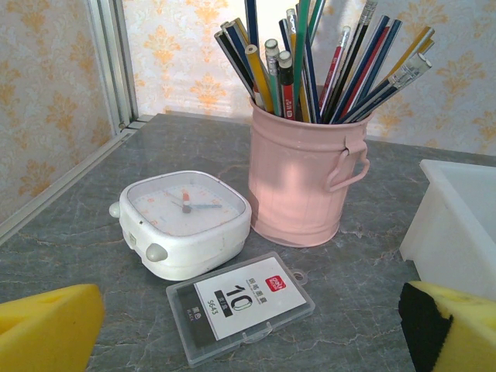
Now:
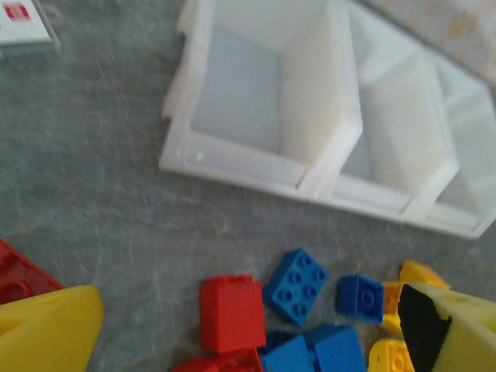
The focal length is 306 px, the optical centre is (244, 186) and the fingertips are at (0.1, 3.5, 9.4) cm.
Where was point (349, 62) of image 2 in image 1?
out of view
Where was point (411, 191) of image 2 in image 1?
out of view
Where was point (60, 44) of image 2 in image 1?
[314, 304]
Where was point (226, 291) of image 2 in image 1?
out of view
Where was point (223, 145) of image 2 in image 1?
out of view
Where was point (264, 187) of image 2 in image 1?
out of view
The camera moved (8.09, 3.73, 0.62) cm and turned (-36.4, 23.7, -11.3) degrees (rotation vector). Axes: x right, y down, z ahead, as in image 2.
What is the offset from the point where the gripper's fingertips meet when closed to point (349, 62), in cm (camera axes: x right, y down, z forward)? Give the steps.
Match in image 1: out of view, so can't triangulate
Depth by eye ~ 24.8 cm
Right of the camera ~ 8.7 cm
Down from the camera ~ -10.2 cm
From the fingertips = (right, down, depth) - fingertips = (8.7, -10.2, 24.8) - (0.1, 3.5, 9.4) = (8.6, -13.7, 15.4) cm
Between the fingers? no
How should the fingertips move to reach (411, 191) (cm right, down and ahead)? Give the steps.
Match in image 1: out of view, so can't triangulate
Depth by eye ~ 29.5 cm
Right of the camera ~ 16.3 cm
Down from the camera ~ 0.5 cm
From the fingertips = (right, down, depth) - fingertips = (16.3, 0.5, 29.5) - (0.1, 3.5, 9.4) = (16.2, -3.0, 20.1) cm
Between the fingers? no
